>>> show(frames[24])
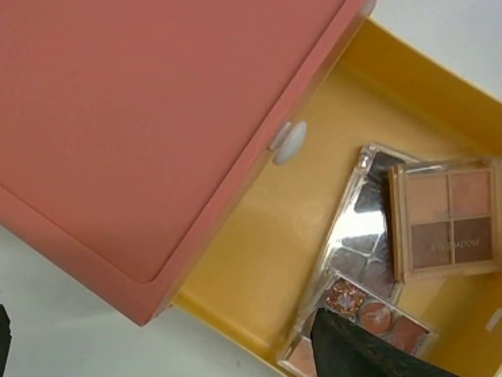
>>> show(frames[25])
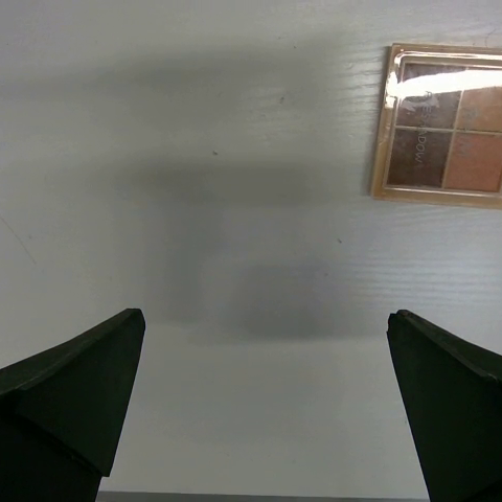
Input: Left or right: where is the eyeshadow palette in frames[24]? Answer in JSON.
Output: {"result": "right"}
